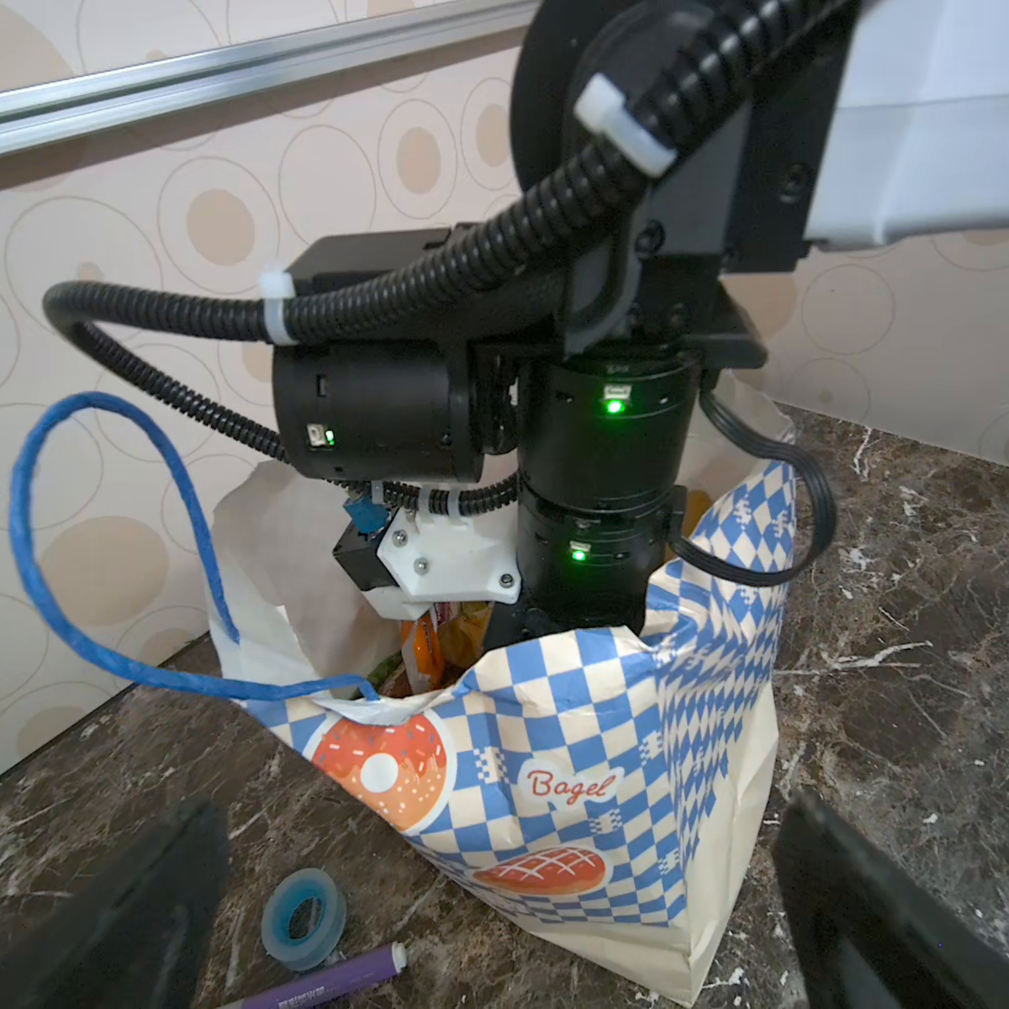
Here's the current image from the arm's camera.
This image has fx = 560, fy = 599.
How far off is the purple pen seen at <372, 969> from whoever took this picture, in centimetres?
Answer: 34
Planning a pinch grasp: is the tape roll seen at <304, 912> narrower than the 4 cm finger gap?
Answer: No.
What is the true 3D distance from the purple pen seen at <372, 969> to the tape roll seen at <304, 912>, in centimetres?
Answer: 7
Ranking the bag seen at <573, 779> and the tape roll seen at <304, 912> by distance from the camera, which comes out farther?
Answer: tape roll
